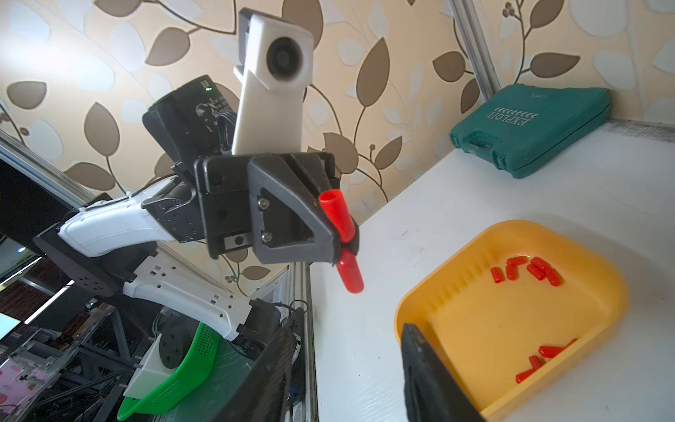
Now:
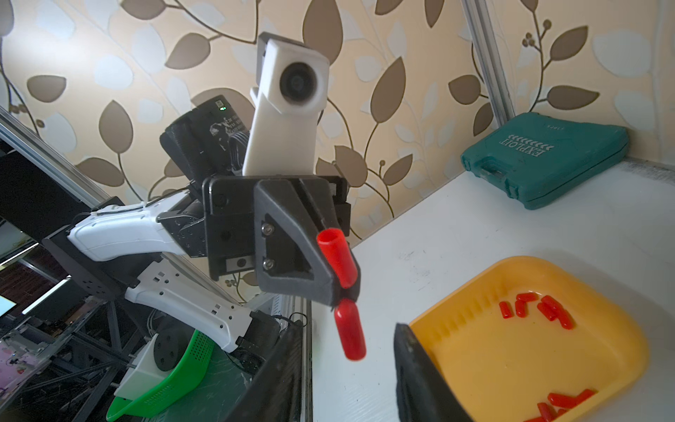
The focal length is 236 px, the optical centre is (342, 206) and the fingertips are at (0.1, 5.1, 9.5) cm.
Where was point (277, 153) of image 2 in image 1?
[267, 130]
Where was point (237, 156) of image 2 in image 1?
[225, 136]
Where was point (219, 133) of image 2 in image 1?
[205, 113]
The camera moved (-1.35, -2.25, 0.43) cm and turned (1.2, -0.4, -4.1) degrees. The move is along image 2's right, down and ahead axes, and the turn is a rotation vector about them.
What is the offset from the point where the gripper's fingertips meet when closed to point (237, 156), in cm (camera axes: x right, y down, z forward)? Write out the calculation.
In image 1: (225, 136)
Lens distortion: small
Corrected for the turn = (225, 136) rotated by (-1.2, 0.4, 4.1) degrees = (233, 134)
Disparity in y = 134 − 156 = -22 px
Pixels from centre = 134 − 206 = -72 px
Depth = (focal length × move down − pixels from centre × move ahead) ÷ disparity = (236 × (-2.25) − (-72) × 0.43) ÷ (-22) = (-531 − (-30.96)) ÷ (-22) = -500.04 ÷ (-22) = 22.7 cm
Right of the camera ≈ -10.2 cm
Down from the camera ≈ -4.5 cm
Offset = (right, down, depth) − fingertips = (-10.2, -4.5, 22.7) − (0.1, 5.1, 9.5) = (-10.3, -9.6, 13.2) cm
Would closing now pinch that exact spot? no
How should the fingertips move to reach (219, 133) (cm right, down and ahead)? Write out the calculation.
In image 1: (205, 113)
Lens distortion: small
Corrected for the turn = (205, 113) rotated by (-1.2, 0.4, 4.1) degrees = (215, 110)
Disparity in y = 110 − 133 = -23 px
Pixels from centre = 110 − 206 = -96 px
Depth = (focal length × move down − pixels from centre × move ahead) ÷ disparity = (236 × (-2.25) − (-96) × 0.43) ÷ (-23) = (-531 − (-41.28)) ÷ (-23) = -489.72 ÷ (-23) = 21.3 cm
Right of the camera ≈ -11.2 cm
Down from the camera ≈ -6.2 cm
Offset = (right, down, depth) − fingertips = (-11.2, -6.2, 21.3) − (0.1, 5.1, 9.5) = (-11.3, -11.3, 11.8) cm
Would closing now pinch that exact spot? no
